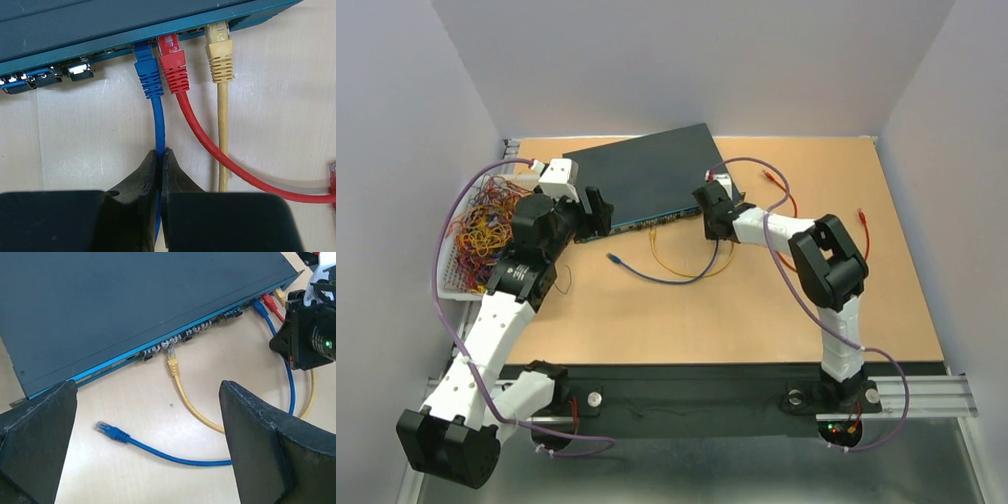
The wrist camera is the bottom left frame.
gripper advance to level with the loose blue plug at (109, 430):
8 cm.
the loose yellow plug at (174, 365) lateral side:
Right.
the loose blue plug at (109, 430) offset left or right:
6 cm to the left.
